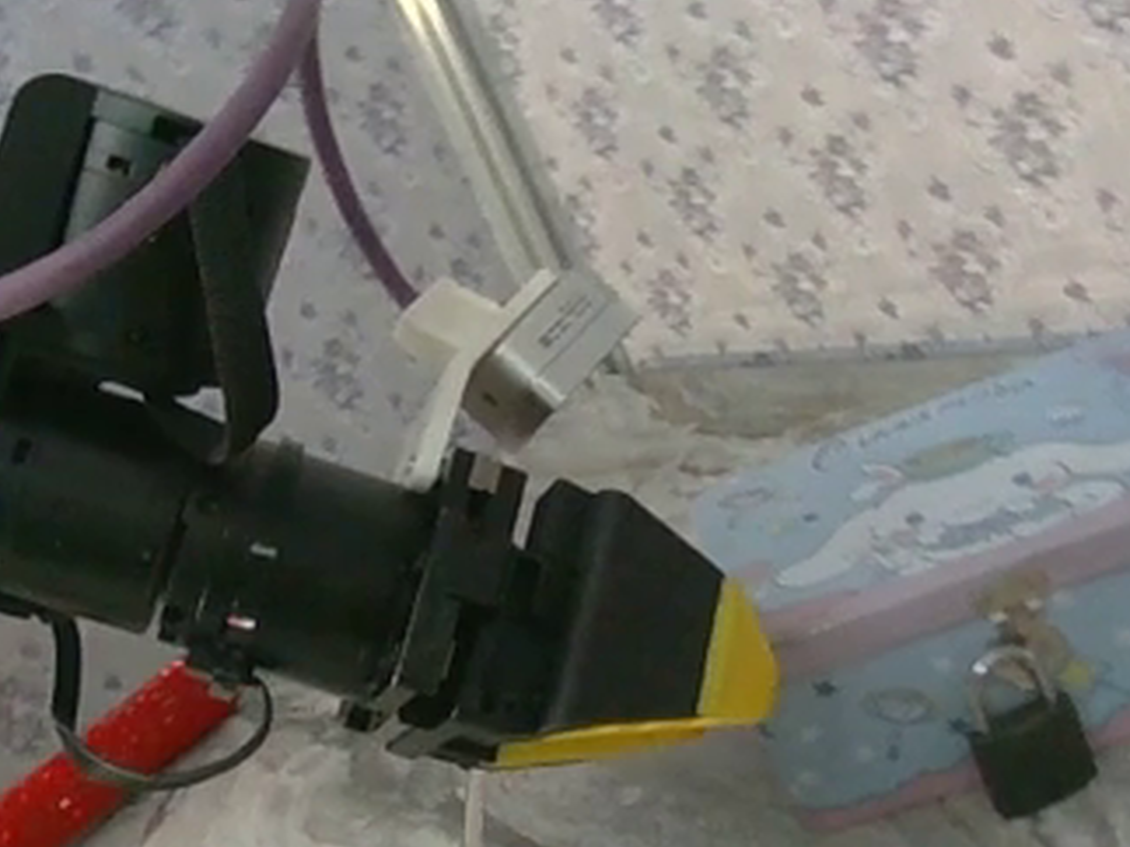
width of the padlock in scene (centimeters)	3.2
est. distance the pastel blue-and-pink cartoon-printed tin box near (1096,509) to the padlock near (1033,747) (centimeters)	7.2
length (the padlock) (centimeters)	5.0
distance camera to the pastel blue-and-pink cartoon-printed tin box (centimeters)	39.7
